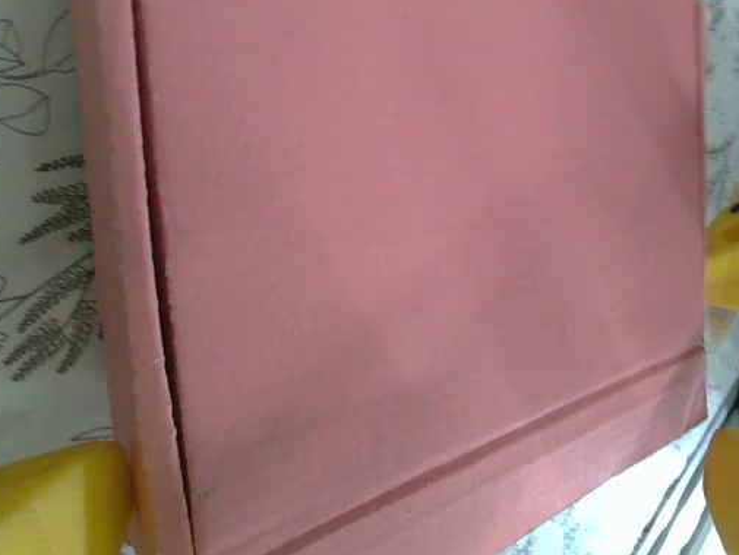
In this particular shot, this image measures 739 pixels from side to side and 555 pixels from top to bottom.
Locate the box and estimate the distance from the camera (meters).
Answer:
(414,195), 0.129 meters

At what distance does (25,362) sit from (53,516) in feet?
0.137

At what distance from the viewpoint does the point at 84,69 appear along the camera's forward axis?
0.098m

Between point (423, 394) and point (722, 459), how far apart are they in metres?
0.064

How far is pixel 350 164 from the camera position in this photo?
0.389 ft

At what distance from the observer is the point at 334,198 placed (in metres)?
0.117

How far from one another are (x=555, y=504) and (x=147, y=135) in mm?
149

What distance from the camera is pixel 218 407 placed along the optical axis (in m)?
0.106

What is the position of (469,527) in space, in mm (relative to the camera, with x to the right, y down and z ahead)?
(26, 64, 147)

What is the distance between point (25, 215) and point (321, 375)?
6.3 centimetres

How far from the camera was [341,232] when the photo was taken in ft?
0.389

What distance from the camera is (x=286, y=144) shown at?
11.0 centimetres

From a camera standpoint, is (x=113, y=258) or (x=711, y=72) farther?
(x=711, y=72)

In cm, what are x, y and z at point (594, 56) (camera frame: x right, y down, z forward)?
(6.7, -6.6, 16.2)

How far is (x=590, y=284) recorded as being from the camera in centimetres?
17.1

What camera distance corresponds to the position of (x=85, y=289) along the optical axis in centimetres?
11.6

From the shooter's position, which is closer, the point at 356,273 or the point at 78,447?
the point at 78,447
